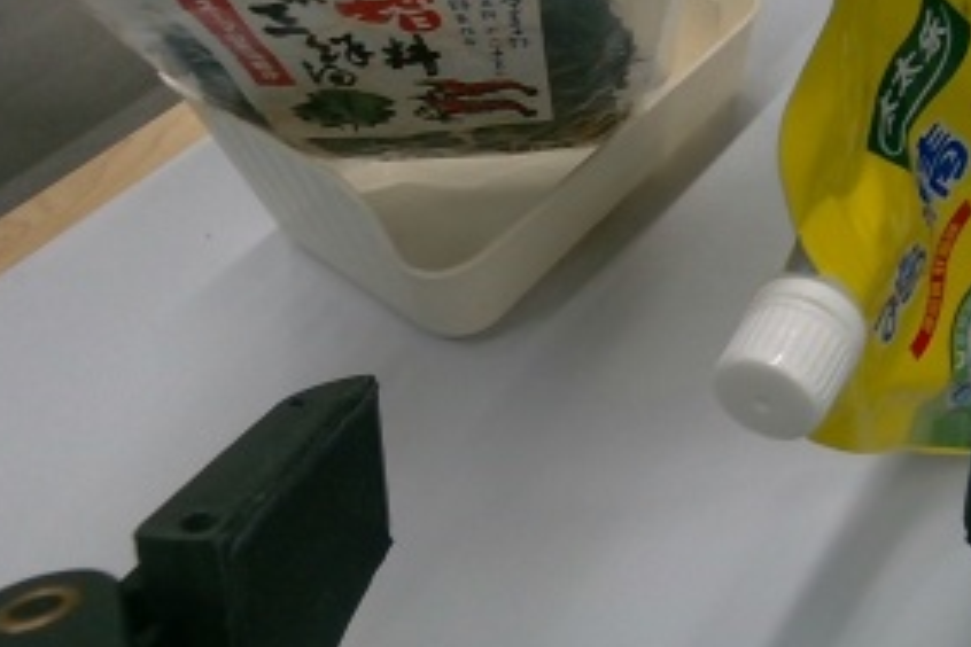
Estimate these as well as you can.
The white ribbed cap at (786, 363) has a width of 0.8 inches.
